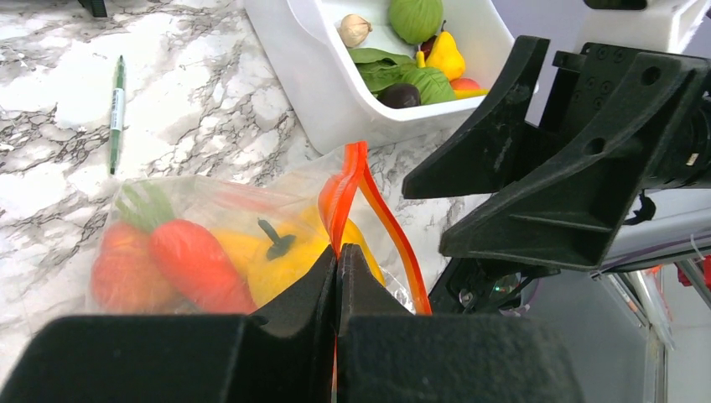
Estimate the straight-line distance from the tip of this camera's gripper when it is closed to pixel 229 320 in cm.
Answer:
11.5

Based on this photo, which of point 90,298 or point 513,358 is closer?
point 513,358

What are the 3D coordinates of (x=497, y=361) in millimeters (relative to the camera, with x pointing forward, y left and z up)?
(32, -12, -14)

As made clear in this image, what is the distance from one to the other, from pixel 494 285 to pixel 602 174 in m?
0.426

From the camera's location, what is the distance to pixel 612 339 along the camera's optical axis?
0.727m

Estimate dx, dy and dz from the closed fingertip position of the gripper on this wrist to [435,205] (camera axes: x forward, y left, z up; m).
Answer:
(0.426, -0.129, 0.020)

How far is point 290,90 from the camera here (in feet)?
1.515

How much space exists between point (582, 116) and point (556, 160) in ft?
0.154

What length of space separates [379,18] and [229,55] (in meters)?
0.325

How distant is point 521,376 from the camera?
1.21 inches

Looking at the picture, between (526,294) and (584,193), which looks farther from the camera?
(526,294)

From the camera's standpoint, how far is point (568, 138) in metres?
0.199

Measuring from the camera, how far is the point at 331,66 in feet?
1.228

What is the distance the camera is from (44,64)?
337 mm

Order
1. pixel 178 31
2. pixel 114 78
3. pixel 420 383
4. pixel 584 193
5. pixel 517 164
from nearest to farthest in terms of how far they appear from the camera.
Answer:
1. pixel 420 383
2. pixel 584 193
3. pixel 517 164
4. pixel 114 78
5. pixel 178 31

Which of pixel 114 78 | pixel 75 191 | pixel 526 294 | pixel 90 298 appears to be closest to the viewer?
pixel 90 298

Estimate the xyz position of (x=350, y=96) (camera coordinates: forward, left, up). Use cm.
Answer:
(36.9, 0.9, 11.2)

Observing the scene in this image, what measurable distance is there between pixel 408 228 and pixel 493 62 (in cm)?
35.2

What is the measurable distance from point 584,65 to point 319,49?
26.4 cm

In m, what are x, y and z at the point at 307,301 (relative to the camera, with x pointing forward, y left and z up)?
(0.087, 0.012, -0.023)

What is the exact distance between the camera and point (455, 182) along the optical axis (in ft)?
0.770

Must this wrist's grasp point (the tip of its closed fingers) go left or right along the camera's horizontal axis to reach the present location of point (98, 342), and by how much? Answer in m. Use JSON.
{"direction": "left", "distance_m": 0.016}

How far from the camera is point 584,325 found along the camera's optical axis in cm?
68.9

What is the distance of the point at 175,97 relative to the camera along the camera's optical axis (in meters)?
0.398

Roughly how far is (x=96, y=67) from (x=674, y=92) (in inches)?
18.02

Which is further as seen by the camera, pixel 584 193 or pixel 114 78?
pixel 114 78

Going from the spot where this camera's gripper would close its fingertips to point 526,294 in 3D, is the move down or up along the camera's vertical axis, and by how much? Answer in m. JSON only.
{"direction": "down", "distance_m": 0.133}
